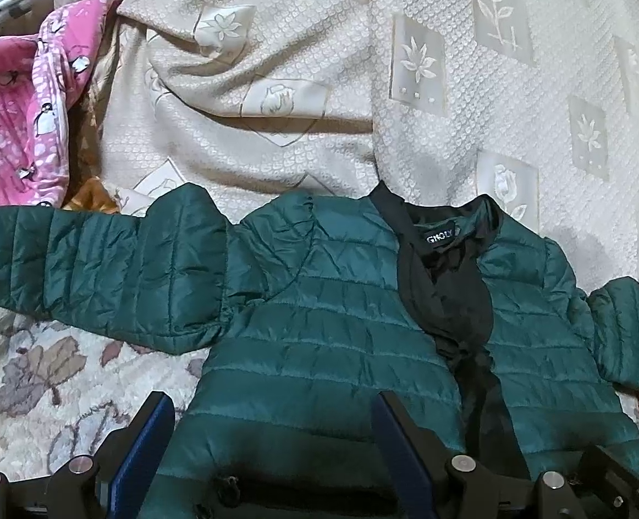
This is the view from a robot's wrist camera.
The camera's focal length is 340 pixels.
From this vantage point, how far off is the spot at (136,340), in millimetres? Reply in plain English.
The range from the camera to the spot at (136,340) is 288mm.

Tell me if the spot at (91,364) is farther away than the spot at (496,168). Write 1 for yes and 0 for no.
0

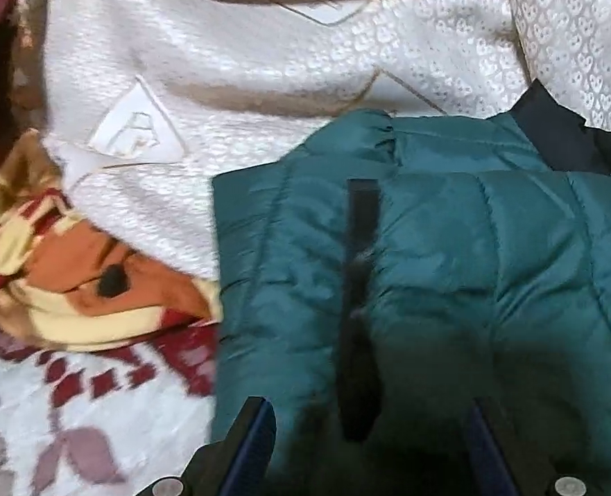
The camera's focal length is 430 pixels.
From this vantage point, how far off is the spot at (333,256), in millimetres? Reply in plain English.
The range from the camera to the spot at (333,256) is 188mm.

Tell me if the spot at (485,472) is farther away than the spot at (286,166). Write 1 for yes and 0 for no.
0

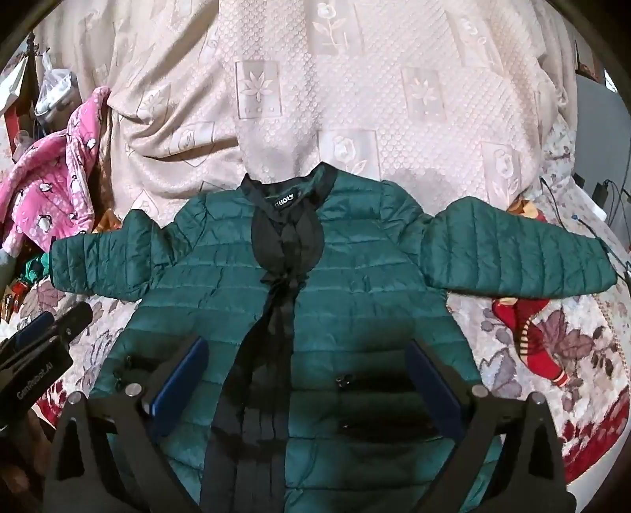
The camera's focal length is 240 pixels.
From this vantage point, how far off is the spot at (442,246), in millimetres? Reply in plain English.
The range from the camera to the spot at (442,246) is 301mm.

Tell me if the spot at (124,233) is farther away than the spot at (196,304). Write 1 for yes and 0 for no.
1

